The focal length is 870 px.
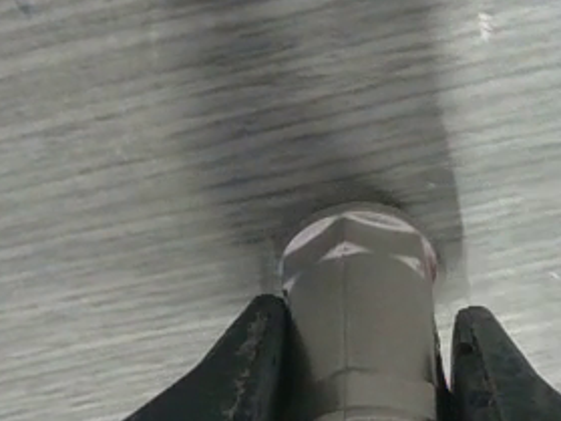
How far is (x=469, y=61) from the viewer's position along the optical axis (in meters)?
0.127

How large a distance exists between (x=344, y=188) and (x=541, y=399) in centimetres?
5.4

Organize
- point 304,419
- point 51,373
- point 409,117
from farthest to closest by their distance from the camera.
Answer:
point 51,373, point 409,117, point 304,419

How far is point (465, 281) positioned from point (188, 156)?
5.5 cm

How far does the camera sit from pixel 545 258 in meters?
0.151

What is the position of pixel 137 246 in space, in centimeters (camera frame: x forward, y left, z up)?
(14.6, 2.3, -0.6)

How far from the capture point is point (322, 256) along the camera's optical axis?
13.5 centimetres

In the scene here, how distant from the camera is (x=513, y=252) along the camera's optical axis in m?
0.150

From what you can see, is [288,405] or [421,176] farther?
[421,176]

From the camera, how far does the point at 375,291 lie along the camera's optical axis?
0.125m

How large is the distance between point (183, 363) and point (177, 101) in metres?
0.056

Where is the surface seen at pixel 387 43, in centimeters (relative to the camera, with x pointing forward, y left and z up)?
(12.5, -1.6, 2.4)

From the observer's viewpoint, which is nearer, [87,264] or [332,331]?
[332,331]

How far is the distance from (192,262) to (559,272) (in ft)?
0.214

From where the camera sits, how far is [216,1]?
120 millimetres

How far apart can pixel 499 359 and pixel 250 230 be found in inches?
1.98

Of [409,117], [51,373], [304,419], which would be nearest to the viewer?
[304,419]

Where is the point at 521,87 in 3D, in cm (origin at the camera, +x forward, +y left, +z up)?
(12.9, -3.7, 1.9)

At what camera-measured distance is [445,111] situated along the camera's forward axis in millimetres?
132

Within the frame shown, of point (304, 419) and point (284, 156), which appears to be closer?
point (304, 419)

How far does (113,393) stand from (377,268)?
6.5 centimetres

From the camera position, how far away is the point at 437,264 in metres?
0.151

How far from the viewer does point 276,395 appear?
113mm
